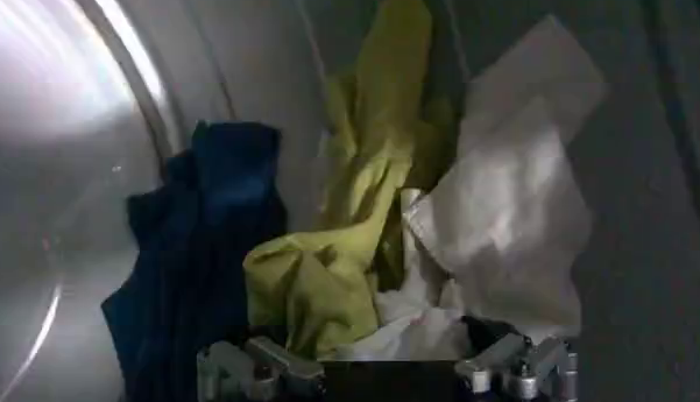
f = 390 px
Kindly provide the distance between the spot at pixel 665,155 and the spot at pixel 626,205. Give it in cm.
about 3.5 centimetres
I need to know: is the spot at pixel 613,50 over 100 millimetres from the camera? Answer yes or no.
yes
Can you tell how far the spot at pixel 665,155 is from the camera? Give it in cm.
about 22.3 centimetres
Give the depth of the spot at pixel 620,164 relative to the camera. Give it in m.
about 0.235 metres
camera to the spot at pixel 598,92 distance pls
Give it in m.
about 0.240 metres
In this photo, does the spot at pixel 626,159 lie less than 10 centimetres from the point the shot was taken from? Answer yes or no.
no
